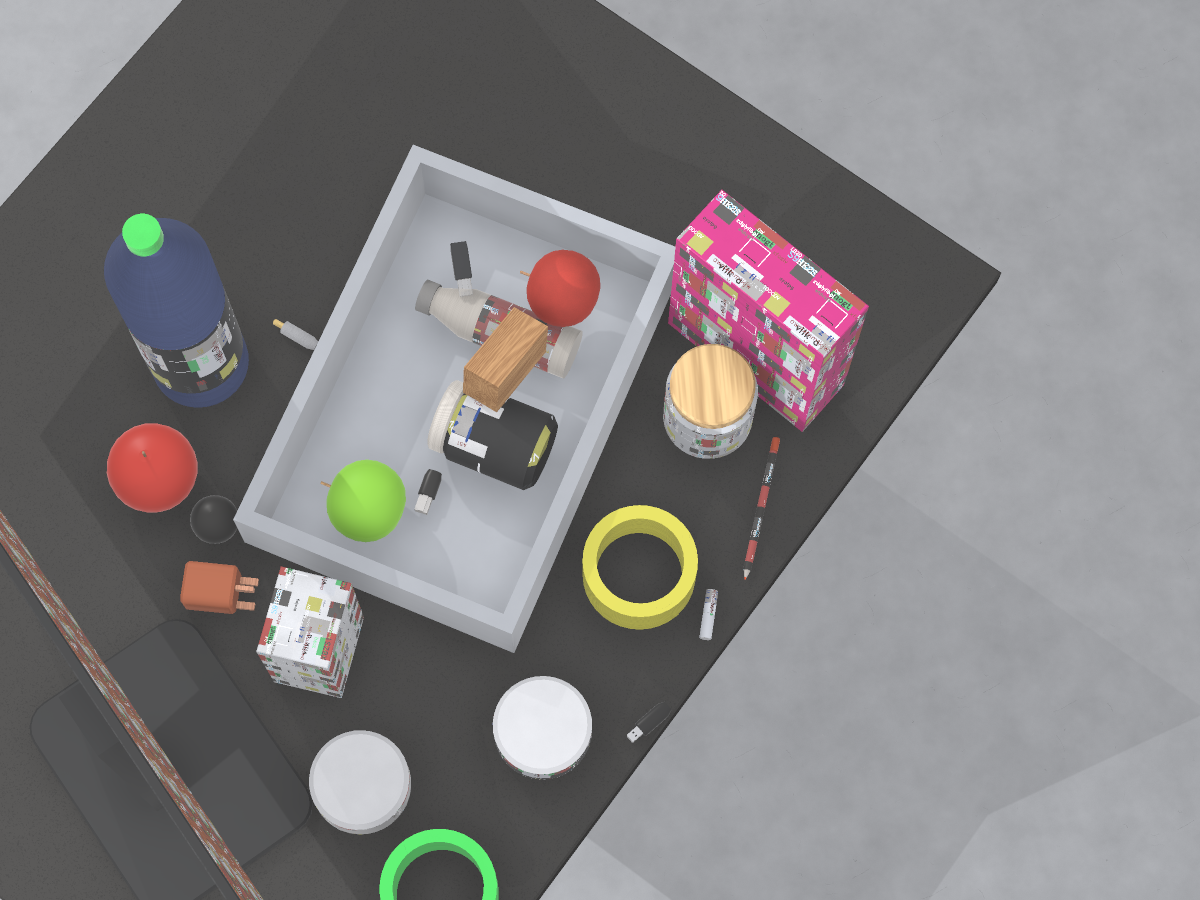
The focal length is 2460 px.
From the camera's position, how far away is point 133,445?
6.989 ft

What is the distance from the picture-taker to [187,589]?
2131mm

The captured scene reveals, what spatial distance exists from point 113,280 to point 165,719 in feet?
1.291

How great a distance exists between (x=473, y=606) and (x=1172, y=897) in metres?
1.024

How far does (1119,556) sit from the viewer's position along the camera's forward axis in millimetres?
2814

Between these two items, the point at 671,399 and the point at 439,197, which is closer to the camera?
the point at 671,399

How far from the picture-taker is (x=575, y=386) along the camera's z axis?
222.0cm

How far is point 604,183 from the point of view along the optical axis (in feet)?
7.488

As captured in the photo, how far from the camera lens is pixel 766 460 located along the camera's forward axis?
2.204 metres

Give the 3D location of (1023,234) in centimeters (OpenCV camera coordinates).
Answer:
(50.5, -25.7, 293.0)

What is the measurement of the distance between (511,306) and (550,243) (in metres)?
0.093

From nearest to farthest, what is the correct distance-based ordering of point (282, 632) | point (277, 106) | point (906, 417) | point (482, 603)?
point (282, 632) → point (482, 603) → point (277, 106) → point (906, 417)

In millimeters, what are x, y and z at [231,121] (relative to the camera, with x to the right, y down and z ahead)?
(-345, -307, 2298)

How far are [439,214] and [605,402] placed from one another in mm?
267

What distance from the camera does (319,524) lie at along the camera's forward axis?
2.181m

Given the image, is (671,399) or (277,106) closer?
(671,399)

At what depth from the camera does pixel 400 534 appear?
2.178 meters
